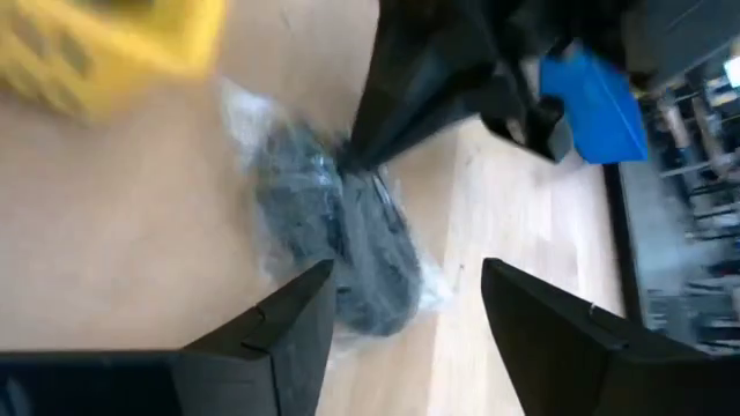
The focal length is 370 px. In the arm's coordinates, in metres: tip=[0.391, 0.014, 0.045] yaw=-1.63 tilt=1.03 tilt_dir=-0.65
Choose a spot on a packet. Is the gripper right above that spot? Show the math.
Packet: at (335, 237)
Spot straight below the gripper: (311, 298)
Offset right in the picture ≈ 0.006 m
Offset up in the picture ≈ 0.024 m
Picture right, in the arm's axes = (cos(yaw), sin(yaw)) = (cos(-1.63), sin(-1.63)) = (-0.059, -0.998)
Picture up, in the arm's axes = (-sin(yaw), cos(yaw)) = (0.998, -0.059)
Move = offset right × picture right + offset up × picture up = 0.006 × (-0.059, -0.998) + 0.024 × (0.998, -0.059) = (0.024, -0.007) m
Target = tip + move = (0.391, 0.014) + (0.024, -0.007) = (0.415, 0.007) m
Length of the move = √(0.024² + (-0.007)²) = 0.025 m
Lined up (within 0.02 m)? 0.025 ≥ 0.02, so no
